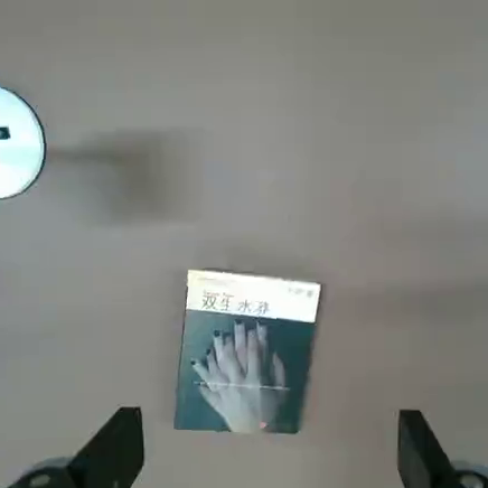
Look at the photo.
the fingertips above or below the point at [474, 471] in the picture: Above
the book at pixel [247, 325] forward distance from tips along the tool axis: 39.1 centimetres
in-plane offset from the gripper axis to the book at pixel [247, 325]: Left: 6.0 centimetres / down: 6.3 centimetres
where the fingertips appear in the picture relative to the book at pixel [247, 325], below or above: Below
